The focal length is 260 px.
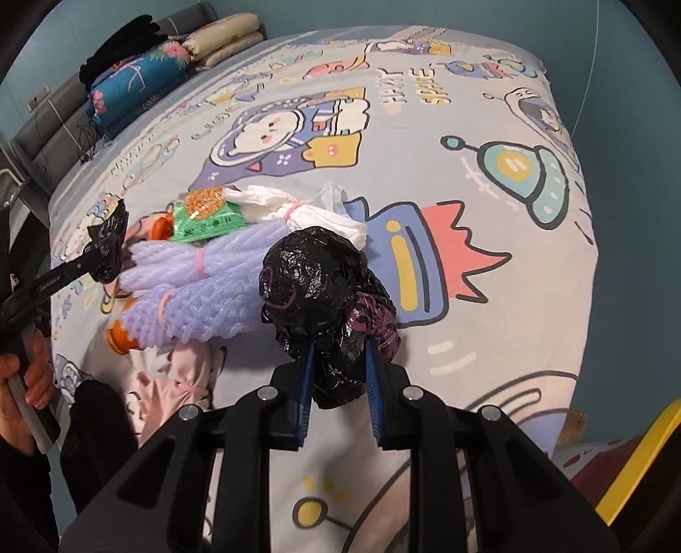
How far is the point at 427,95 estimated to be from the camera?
0.33m

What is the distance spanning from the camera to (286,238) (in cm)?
12.8

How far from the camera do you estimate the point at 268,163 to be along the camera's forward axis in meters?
0.30

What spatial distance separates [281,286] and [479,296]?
14.0 cm

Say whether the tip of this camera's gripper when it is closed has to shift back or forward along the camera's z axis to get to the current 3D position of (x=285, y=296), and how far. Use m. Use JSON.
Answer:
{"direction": "back", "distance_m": 0.019}

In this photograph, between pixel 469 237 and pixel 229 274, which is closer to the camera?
pixel 229 274

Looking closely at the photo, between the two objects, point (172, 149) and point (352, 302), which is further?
point (172, 149)

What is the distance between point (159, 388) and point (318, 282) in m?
0.16

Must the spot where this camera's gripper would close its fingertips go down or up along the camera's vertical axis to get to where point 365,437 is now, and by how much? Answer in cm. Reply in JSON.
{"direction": "down", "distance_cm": 6.3}

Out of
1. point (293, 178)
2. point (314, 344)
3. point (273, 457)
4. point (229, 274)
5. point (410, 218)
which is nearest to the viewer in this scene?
point (314, 344)

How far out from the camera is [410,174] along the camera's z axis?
24.3 centimetres

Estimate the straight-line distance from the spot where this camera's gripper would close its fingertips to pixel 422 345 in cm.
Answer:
6.4

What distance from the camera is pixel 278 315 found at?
0.370 feet

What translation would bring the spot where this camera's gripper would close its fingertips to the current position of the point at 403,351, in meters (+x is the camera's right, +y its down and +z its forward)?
(0.041, 0.012, 0.034)

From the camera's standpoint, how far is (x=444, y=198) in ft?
0.72

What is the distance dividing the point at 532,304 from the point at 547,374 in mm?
55

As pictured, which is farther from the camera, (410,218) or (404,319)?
(410,218)

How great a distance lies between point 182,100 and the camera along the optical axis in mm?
695

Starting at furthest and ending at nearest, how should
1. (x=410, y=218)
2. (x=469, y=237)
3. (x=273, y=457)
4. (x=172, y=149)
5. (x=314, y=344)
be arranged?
(x=172, y=149) → (x=410, y=218) → (x=469, y=237) → (x=273, y=457) → (x=314, y=344)

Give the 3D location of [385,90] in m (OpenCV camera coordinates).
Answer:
(0.076, -0.312, 0.353)

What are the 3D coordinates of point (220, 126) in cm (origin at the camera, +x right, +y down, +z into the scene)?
(-23.7, -29.7, 41.5)

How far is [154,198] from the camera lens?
0.34 meters

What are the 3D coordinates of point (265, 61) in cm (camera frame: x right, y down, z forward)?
(-27.4, -79.2, 69.1)

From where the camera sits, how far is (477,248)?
0.19 m

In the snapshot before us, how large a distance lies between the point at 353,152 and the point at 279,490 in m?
0.33

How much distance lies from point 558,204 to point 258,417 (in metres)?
0.31

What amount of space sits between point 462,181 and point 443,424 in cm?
23.2
